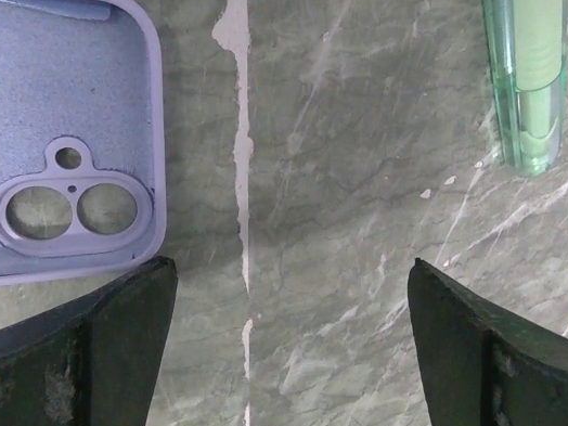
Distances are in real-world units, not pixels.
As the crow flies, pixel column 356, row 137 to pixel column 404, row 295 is 7.4 cm.
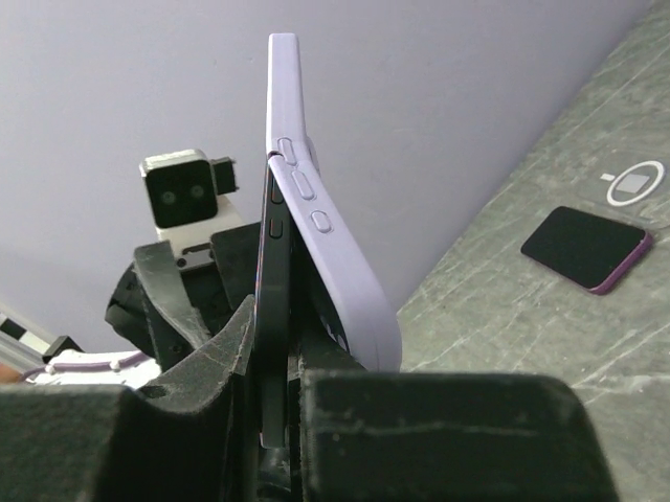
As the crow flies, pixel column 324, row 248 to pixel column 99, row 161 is 68.1 cm.
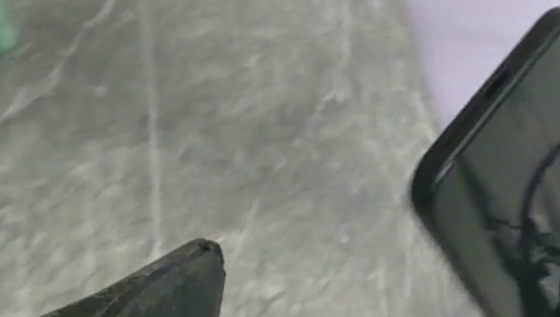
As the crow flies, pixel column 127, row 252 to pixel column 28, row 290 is 5.7 cm.
